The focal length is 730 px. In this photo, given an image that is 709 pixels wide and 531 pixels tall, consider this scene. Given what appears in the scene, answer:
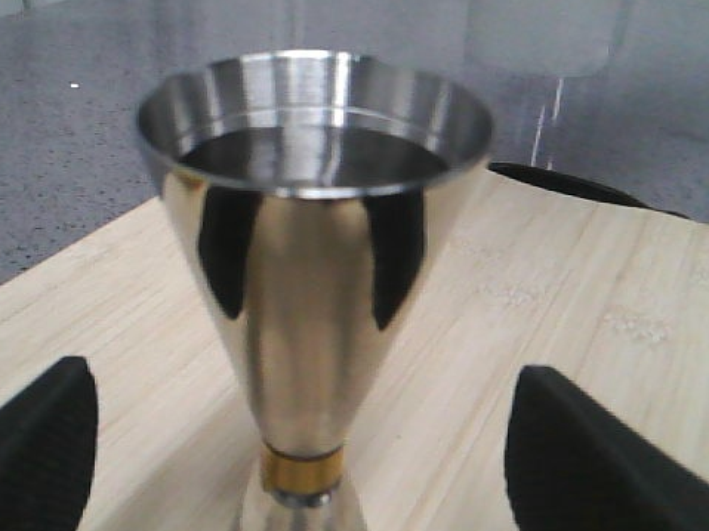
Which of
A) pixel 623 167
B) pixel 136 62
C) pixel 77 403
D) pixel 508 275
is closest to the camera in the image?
pixel 77 403

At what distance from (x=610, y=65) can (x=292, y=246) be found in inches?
19.59

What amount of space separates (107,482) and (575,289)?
167mm

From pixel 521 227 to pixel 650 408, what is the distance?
0.326 ft

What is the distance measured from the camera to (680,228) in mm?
304

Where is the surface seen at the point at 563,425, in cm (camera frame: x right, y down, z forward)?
(2.7, 2.1, 10.1)

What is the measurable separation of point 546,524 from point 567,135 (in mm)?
343

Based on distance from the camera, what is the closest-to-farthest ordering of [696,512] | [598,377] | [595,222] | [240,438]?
[696,512] → [240,438] → [598,377] → [595,222]

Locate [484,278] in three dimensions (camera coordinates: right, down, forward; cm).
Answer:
(4.7, 0.5, 26.8)

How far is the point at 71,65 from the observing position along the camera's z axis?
0.47m

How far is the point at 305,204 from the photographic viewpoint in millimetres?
80

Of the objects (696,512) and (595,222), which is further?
(595,222)

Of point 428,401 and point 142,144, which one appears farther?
point 428,401

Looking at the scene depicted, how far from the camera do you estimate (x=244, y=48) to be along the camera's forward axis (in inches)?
20.38

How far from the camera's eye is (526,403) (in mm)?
112

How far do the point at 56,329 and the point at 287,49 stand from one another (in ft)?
1.13

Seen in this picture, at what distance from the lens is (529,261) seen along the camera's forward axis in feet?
0.91

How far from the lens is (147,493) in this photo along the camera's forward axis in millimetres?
187

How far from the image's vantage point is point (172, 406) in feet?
0.69

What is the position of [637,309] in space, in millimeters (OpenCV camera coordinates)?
(95, 14, 257)

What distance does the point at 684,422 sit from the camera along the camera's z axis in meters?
0.21

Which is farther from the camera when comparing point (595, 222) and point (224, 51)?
point (224, 51)
